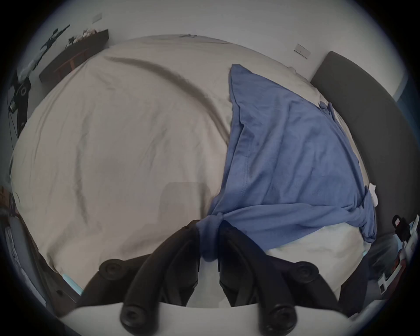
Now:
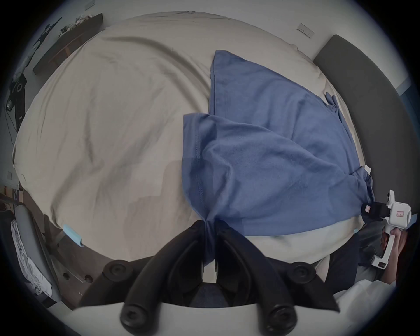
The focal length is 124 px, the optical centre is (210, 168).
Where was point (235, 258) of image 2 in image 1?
on the gripper
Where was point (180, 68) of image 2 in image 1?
[190, 102]
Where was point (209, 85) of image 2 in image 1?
[230, 129]
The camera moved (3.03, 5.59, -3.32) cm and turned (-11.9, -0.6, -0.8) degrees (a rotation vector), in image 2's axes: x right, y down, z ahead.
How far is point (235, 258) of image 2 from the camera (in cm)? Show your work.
Match in image 1: it moves with the camera, so can't triangulate
Depth by eye ≈ 6.1 cm
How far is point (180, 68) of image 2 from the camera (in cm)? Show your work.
Match in image 1: (190, 102)
Lens distortion: too large to triangulate
Depth by eye ≈ 18.5 cm
